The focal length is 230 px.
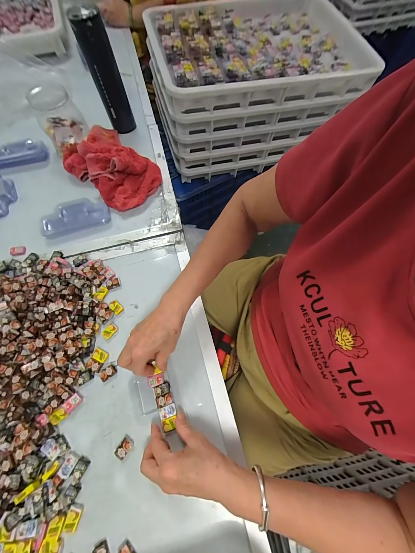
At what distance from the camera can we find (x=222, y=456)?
28.9cm

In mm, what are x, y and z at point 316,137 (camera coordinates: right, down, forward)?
(110, -140, 231)

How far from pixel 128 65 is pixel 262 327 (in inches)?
34.02

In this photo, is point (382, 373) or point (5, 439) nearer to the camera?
point (382, 373)

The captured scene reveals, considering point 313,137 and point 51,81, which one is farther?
point 51,81

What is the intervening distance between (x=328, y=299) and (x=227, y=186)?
765 millimetres

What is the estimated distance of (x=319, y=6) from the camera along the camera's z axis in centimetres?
79.6

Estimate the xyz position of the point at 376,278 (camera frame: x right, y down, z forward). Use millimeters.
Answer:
(143, 1, 194)

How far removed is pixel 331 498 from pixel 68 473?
352 millimetres

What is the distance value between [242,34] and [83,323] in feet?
3.083

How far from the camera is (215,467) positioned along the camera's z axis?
27.9cm

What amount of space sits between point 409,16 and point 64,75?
1853 mm

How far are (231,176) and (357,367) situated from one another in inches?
31.37

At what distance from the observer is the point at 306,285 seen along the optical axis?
26.2 cm

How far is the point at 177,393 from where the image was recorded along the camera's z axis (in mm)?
382

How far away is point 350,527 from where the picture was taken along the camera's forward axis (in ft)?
0.776

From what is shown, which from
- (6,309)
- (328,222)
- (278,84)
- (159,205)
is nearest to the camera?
(328,222)

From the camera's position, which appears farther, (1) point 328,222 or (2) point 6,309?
(2) point 6,309

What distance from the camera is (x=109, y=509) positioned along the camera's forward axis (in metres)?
0.321

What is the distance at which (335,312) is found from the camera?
235mm

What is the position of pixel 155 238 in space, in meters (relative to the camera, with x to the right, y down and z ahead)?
(-0.112, -0.083, 0.494)

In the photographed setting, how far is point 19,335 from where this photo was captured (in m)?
0.383

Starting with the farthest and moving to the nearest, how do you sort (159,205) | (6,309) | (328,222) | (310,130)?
(310,130) → (159,205) → (6,309) → (328,222)
